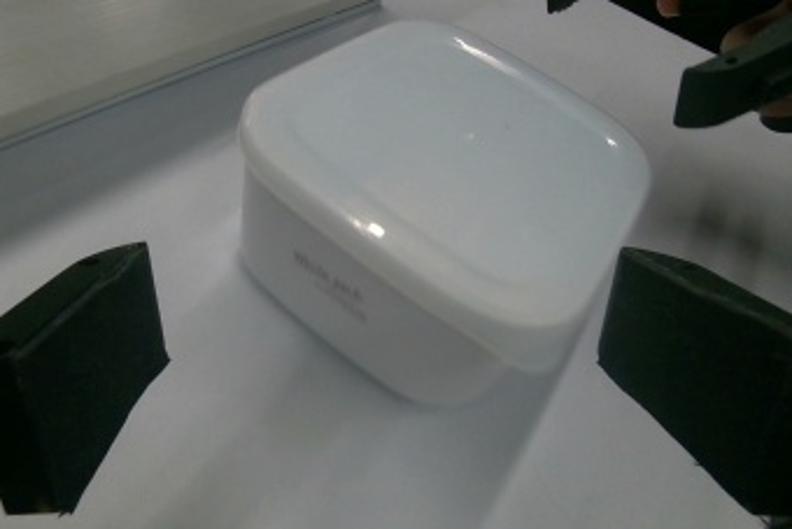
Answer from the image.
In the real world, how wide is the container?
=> 10.8 cm
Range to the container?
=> 14.2 cm
